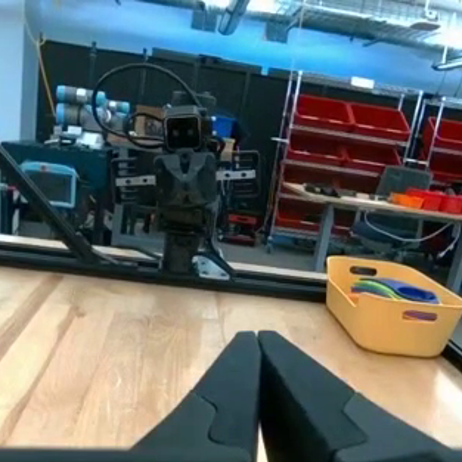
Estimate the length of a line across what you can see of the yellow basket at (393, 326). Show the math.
Actual span ~ 18.2 cm
Edge pixels: (327, 299), (460, 318)
Apparent span = sqrt((460 - 327)**2 + (318 - 299)**2) = 134 px
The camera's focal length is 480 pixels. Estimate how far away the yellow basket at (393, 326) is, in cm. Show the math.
Depth = focal length * actual span / apparent span = 480 * 18.2 / 134 = 65.2 cm
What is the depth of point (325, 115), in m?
4.134
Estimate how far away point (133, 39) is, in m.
4.583
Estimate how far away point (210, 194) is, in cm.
57.1
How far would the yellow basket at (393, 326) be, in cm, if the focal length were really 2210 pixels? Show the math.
Depth = focal length * actual span / apparent span = 2210 * 18.2 / 134 = 300.2 cm
